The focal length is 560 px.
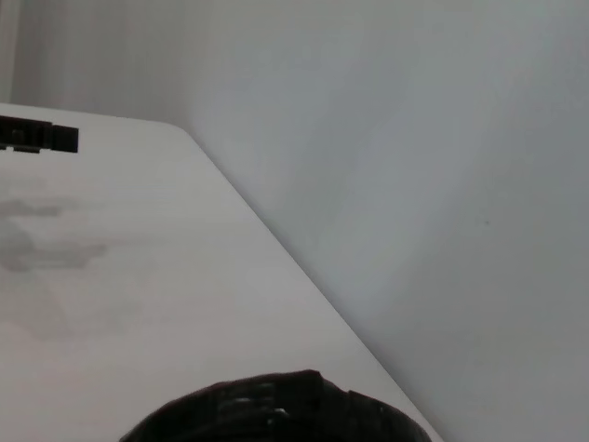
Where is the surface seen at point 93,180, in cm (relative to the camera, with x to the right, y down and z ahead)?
(-20.3, -4.1, 57.5)

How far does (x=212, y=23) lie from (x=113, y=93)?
0.331 metres

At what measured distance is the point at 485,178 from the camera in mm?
416

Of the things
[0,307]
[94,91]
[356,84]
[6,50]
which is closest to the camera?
[0,307]

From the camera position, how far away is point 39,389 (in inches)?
13.86

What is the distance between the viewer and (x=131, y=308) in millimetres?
440

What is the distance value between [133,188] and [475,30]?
14.23 inches

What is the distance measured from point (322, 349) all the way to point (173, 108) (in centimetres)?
45.4

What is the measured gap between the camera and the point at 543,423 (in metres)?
0.392

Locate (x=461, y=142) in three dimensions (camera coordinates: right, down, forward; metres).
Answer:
(0.127, -0.060, 0.430)

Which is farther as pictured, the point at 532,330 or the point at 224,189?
the point at 224,189

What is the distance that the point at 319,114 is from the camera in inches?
21.82

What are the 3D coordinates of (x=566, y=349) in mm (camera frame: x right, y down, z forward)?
(181, 86, 377)

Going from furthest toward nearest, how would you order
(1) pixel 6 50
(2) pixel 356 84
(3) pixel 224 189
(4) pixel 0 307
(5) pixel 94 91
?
(1) pixel 6 50 → (5) pixel 94 91 → (3) pixel 224 189 → (2) pixel 356 84 → (4) pixel 0 307

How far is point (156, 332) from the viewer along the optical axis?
0.427 metres

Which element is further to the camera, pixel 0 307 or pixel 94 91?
pixel 94 91

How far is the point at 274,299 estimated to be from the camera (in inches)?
20.38

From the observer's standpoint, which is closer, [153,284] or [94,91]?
[153,284]

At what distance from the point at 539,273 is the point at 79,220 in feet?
1.254

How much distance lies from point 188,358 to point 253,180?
0.915ft

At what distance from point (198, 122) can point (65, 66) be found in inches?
21.53

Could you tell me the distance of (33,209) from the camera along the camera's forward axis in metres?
0.498

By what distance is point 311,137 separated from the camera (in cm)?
56.7
